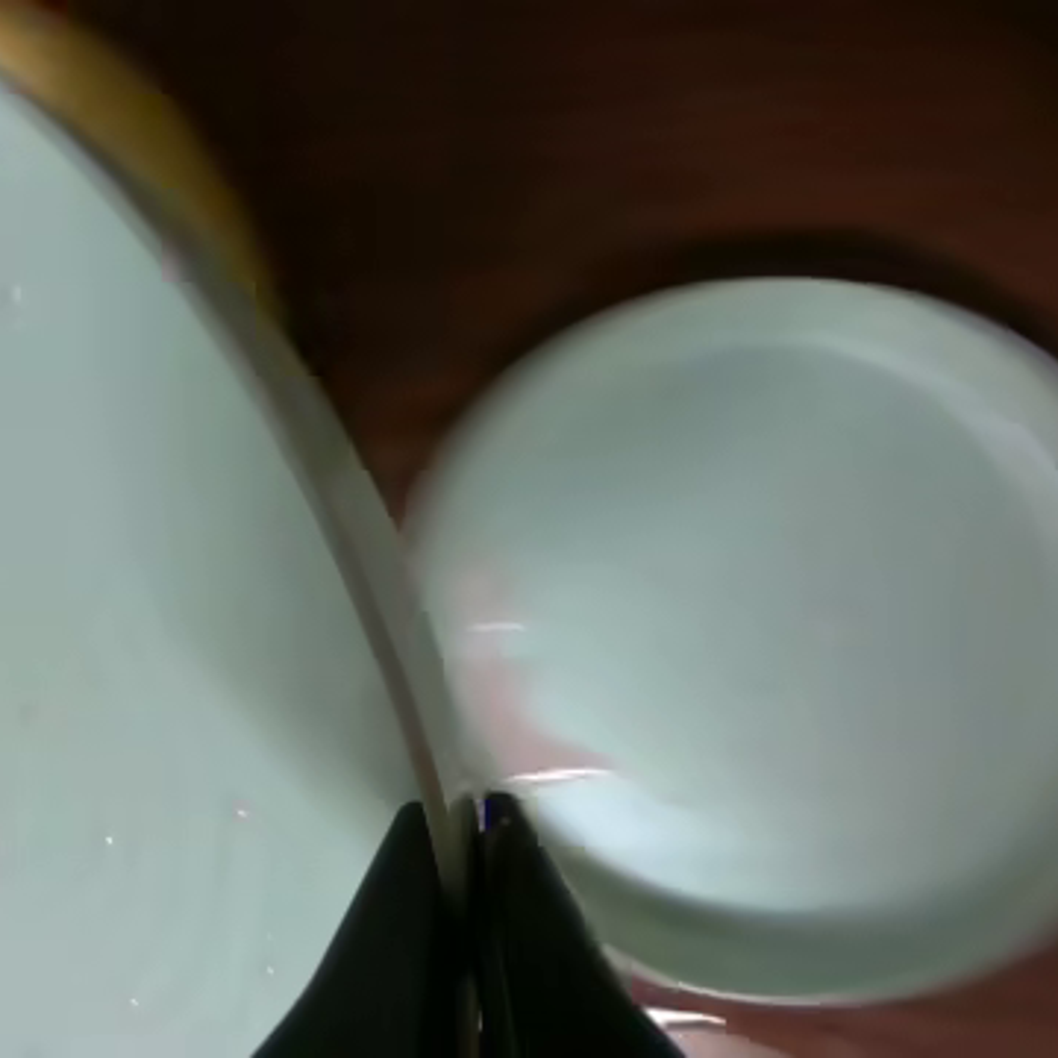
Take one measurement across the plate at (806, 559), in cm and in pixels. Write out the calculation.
Real size ≈ 19.1 cm
Opposite edges: (722, 284), (931, 988)
Size in the image = sqrt((931 - 722)^2 + (988 - 284)^2) = 734 px
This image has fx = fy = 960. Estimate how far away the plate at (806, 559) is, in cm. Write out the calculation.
Distance = focal length * real size / size in the image = 960 * 19.1 / 734 = 25.0 cm
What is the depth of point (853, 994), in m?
0.25
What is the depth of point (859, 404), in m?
0.23
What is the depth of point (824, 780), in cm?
25.1
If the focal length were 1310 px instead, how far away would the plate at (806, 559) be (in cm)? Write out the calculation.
Distance = focal length * real size / size in the image = 1310 * 19.1 / 734 = 34.1 cm
